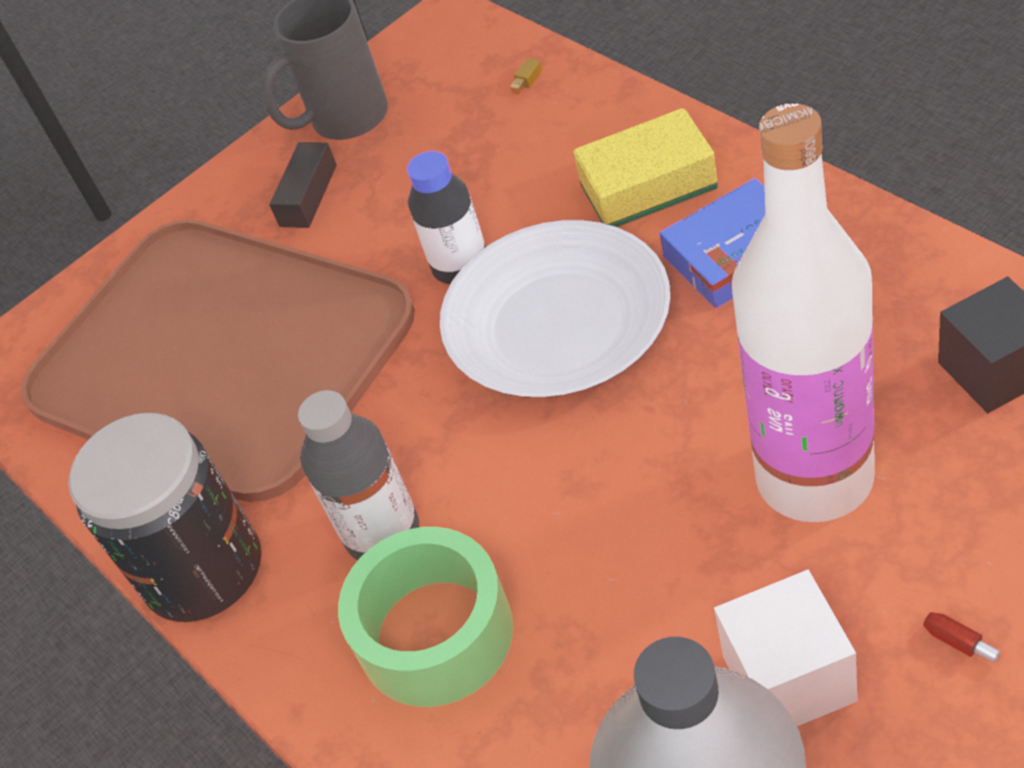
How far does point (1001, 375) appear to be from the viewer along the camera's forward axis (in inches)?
36.26

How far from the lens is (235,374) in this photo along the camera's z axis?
1099mm

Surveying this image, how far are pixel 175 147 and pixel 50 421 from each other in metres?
1.562

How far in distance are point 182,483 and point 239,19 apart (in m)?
2.075

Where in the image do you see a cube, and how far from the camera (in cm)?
(986, 344), 91.6 cm

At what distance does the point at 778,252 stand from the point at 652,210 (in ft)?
1.188

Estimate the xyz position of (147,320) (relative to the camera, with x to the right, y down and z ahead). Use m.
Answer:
(-0.290, -0.051, 1.156)

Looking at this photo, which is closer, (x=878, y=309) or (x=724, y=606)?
(x=724, y=606)

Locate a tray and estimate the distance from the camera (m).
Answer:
(221, 347), 1.120 m

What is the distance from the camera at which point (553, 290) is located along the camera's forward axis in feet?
3.564

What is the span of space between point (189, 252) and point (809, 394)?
586 mm

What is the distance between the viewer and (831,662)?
31.33 inches

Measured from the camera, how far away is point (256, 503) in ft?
3.351

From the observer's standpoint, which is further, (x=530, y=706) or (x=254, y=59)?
(x=254, y=59)

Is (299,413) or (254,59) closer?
(299,413)

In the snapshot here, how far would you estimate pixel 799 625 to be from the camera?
0.813 meters

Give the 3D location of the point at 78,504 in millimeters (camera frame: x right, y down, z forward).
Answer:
(-264, 74, 885)

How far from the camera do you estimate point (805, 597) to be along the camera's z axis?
0.824m

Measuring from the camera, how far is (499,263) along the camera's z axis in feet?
3.601
